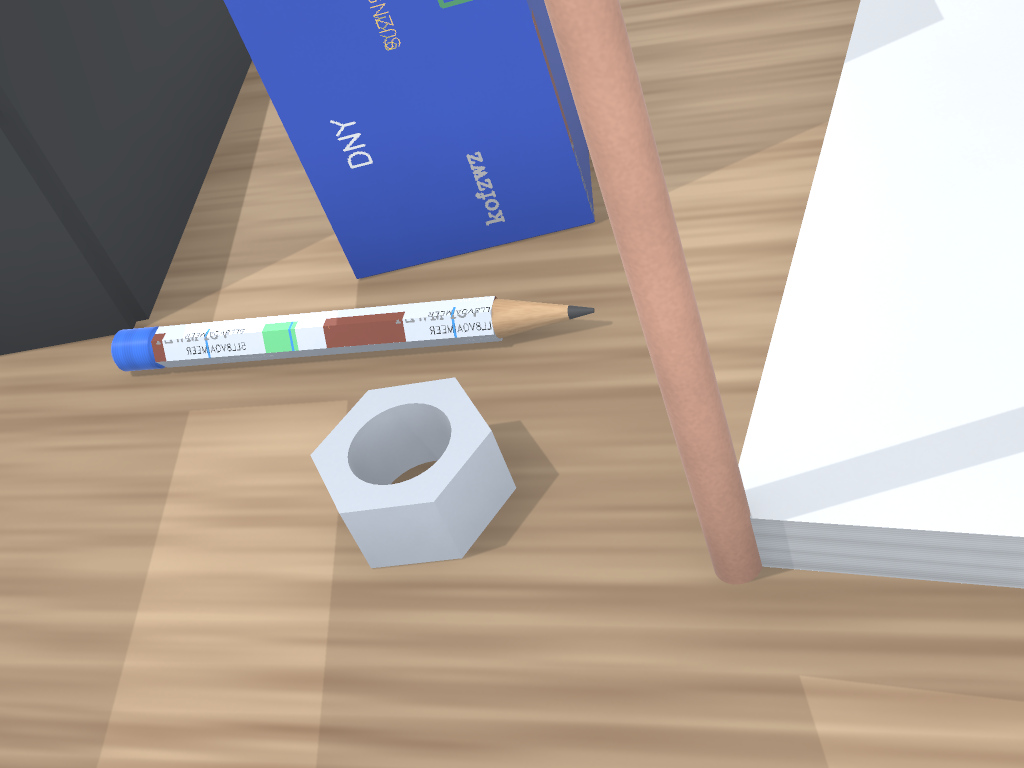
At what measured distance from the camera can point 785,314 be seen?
254 millimetres

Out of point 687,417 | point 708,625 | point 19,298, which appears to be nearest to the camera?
point 687,417

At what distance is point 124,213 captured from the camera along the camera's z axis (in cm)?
33.4

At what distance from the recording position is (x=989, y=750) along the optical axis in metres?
0.195

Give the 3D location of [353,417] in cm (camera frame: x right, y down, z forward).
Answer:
(-3.1, 0.7, 26.2)

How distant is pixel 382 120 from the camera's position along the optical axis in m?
0.293

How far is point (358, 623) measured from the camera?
24.7cm

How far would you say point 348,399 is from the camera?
0.294 metres

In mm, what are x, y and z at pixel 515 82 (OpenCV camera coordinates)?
(1, -65, 287)

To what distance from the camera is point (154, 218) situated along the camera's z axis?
349mm

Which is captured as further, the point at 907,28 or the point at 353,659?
the point at 907,28

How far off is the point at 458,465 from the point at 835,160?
0.108 m

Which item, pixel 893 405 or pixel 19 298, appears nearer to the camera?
pixel 893 405

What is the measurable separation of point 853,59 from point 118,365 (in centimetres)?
18.8

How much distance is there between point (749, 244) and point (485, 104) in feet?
0.215

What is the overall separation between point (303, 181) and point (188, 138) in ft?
0.124

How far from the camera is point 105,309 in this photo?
1.087ft
